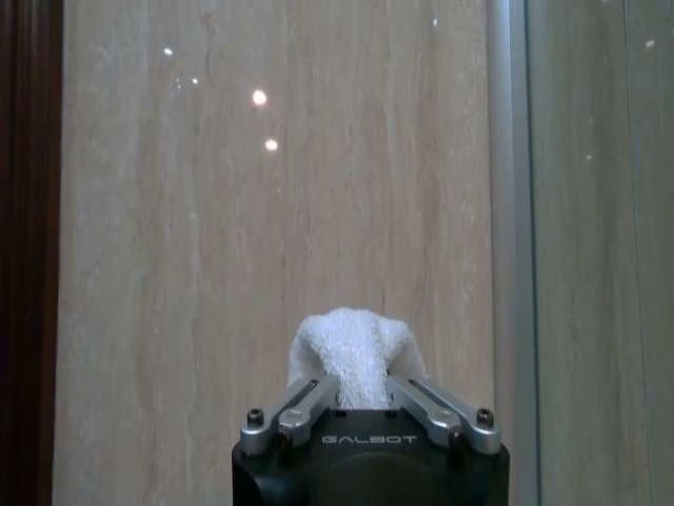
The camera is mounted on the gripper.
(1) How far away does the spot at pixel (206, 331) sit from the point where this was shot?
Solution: ~380 millimetres.
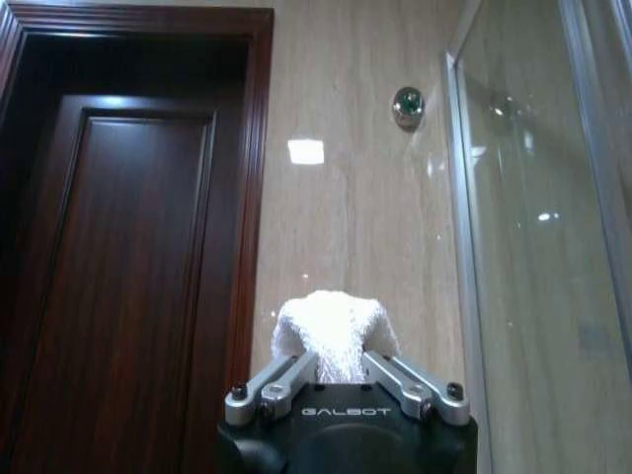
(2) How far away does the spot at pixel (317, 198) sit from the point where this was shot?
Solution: ~849 millimetres.
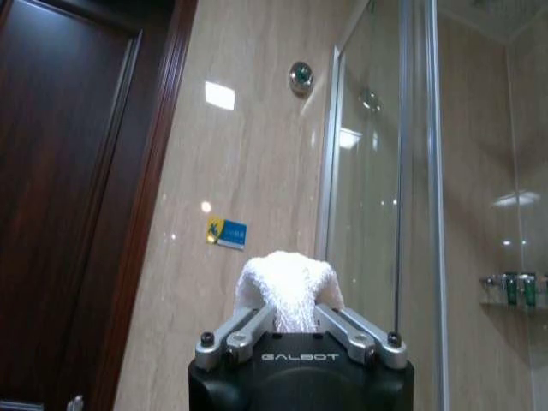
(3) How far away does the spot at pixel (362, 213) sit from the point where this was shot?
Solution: ~782 millimetres.
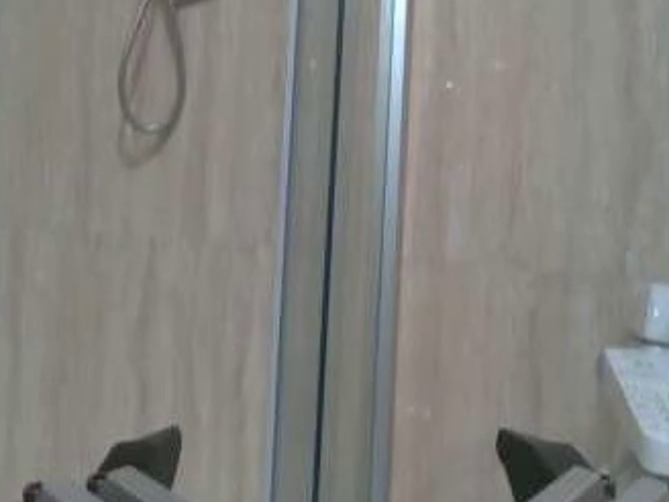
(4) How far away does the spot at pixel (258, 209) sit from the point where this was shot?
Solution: ~1239 millimetres.
